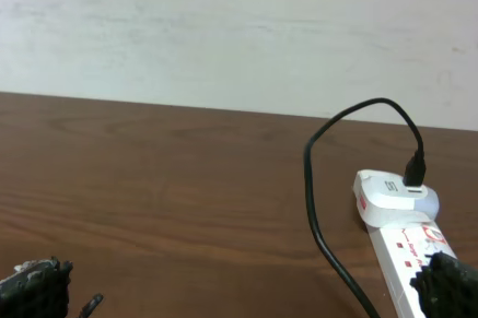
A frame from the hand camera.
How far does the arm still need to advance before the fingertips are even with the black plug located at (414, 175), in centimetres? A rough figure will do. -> approx. 23 cm
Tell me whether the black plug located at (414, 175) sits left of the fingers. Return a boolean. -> false
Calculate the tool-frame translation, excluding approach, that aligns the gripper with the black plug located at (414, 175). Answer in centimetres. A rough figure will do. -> right: 17 cm, down: 8 cm
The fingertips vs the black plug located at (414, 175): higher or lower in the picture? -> lower
